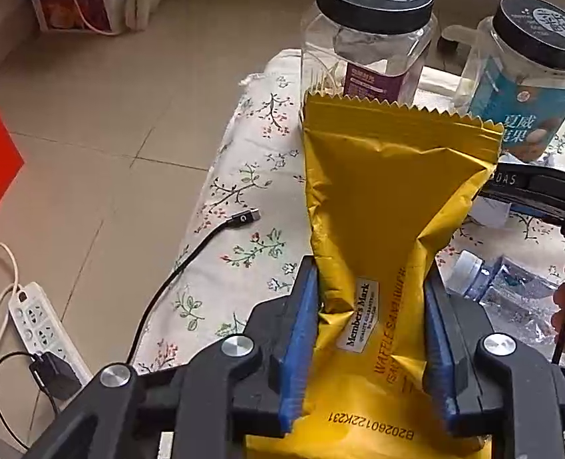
- I'd like the distance from the camera to point x=555, y=129. Report lengths in meters.
- 0.324 m
- Quick one: the yellow snack wrapper near x=397, y=194 nearer the lens than the flowered tablecloth near x=241, y=200?
- Yes
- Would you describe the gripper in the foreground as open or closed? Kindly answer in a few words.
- Partly open, around a package
- Estimate how far from the lens point x=108, y=247 is. Report lengths in meters.
- 0.645 m
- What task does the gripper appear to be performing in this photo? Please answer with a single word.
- Grasping
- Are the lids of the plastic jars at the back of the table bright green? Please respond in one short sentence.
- No, the lids of the jars are black.
